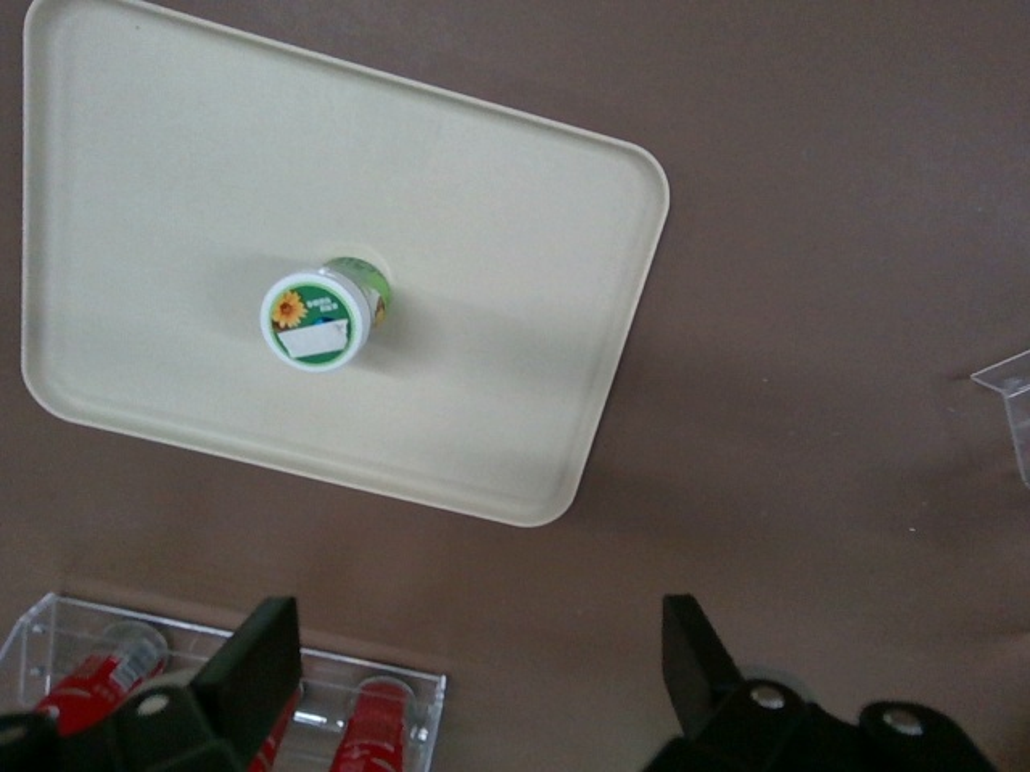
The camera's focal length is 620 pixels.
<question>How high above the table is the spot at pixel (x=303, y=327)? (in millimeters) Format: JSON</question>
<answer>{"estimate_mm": 85}</answer>
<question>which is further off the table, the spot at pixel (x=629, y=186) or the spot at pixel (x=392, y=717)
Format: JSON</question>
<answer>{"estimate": "spot at pixel (x=392, y=717)"}</answer>
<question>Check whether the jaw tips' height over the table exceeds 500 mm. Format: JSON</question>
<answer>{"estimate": false}</answer>
